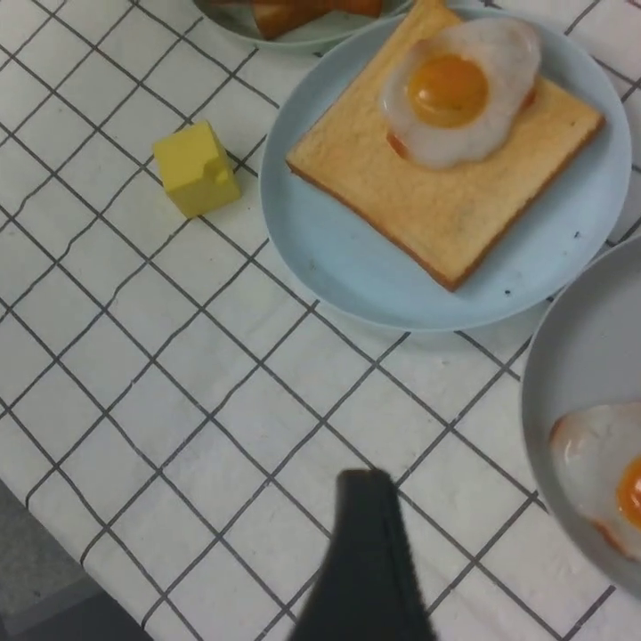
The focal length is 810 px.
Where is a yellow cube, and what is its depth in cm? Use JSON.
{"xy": [194, 163], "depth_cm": 44.3}
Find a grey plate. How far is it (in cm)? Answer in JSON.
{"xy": [618, 352], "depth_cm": 37.9}
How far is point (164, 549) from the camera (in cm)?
41.3
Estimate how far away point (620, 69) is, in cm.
42.7
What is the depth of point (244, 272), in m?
0.45
